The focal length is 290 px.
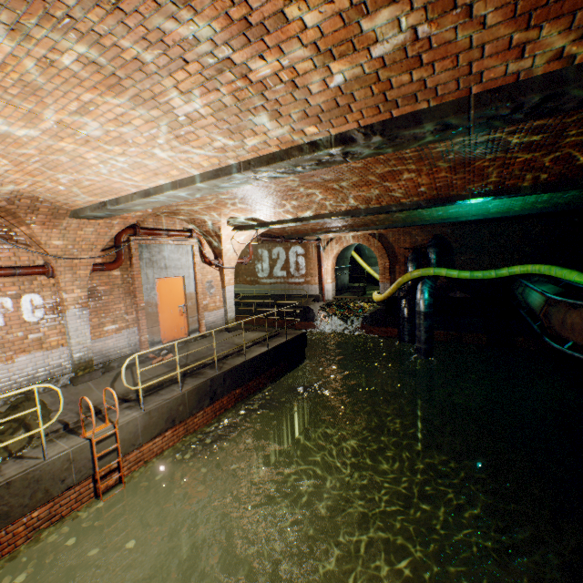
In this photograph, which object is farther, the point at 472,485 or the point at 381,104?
the point at 472,485

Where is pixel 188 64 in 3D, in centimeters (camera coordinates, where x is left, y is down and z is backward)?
(81, -178, -228)

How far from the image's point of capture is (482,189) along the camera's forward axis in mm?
6418

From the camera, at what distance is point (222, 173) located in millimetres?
3908

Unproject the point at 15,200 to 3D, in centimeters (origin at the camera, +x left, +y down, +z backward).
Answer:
(500, -164, -527)

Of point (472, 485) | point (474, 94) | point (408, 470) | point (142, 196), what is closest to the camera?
point (474, 94)

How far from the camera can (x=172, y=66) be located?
7.59ft

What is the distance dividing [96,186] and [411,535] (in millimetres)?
11919

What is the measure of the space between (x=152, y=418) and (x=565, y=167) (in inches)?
384

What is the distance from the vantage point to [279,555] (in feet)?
26.7

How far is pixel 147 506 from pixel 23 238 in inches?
259

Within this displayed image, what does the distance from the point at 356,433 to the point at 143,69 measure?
48.1 ft

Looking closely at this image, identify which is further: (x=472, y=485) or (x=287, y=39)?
(x=472, y=485)

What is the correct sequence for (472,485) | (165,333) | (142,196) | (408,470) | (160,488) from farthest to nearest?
(408,470) → (472,485) → (165,333) → (160,488) → (142,196)

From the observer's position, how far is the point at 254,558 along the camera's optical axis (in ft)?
26.1

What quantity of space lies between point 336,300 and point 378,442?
907cm

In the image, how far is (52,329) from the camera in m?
6.88

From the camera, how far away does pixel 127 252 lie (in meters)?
8.36

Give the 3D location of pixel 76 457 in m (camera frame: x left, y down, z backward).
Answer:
(3.90, 3.03, -5.30)

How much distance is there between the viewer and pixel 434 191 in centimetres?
670

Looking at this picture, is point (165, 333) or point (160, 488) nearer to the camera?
point (160, 488)

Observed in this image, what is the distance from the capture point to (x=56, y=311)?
22.8 ft

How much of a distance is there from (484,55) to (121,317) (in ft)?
29.7
